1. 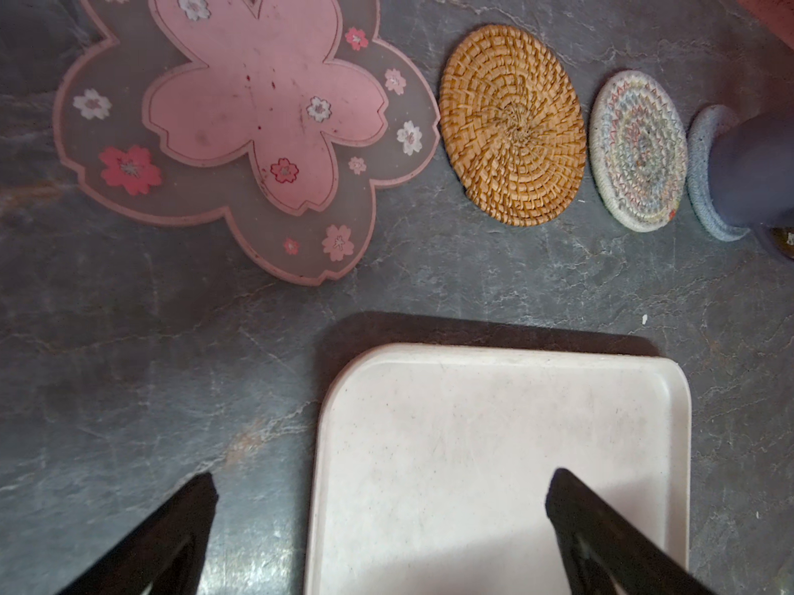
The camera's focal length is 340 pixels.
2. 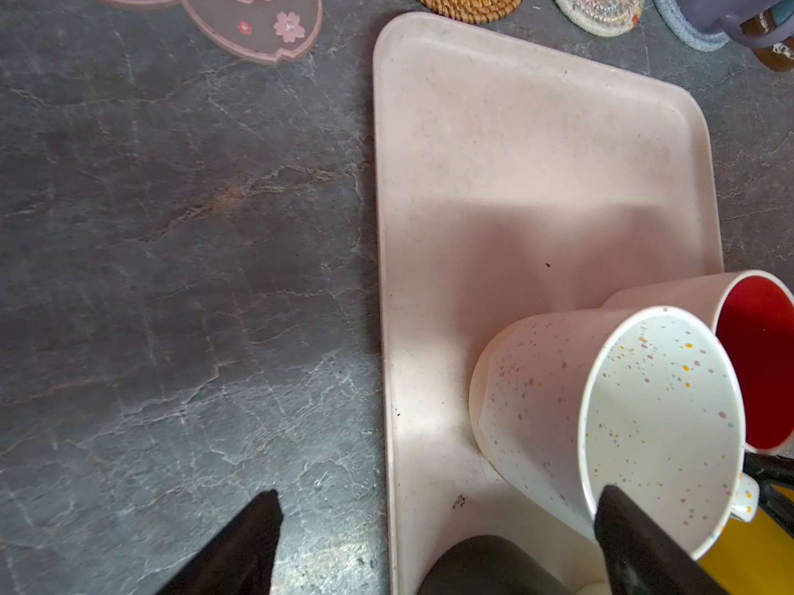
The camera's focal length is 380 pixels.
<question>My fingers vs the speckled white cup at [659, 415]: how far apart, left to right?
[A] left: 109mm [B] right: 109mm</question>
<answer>[B] right: 109mm</answer>
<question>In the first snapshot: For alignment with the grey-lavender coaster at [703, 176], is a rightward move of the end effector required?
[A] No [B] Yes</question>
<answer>[B] Yes</answer>
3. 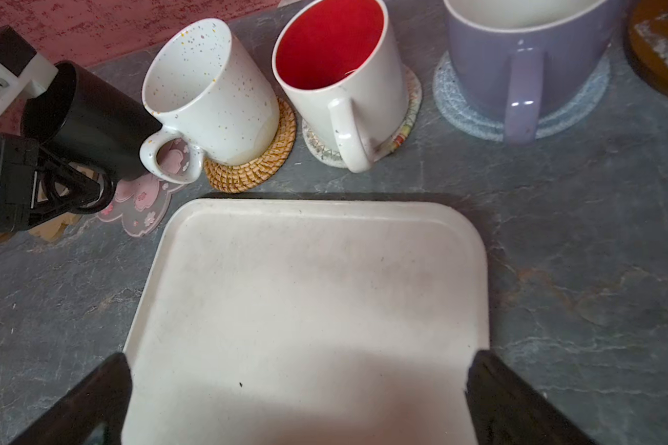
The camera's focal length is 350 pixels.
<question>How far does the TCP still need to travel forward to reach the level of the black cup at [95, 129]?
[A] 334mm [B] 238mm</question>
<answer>[B] 238mm</answer>
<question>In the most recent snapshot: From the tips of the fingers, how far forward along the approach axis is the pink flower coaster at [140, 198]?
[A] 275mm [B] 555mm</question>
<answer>[A] 275mm</answer>
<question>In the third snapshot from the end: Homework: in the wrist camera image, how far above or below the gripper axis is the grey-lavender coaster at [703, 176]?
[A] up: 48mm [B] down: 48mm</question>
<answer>[A] up: 48mm</answer>
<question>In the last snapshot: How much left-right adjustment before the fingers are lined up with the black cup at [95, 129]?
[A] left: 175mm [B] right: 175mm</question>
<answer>[A] left: 175mm</answer>
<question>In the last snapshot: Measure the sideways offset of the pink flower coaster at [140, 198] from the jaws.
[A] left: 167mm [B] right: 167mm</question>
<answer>[A] left: 167mm</answer>
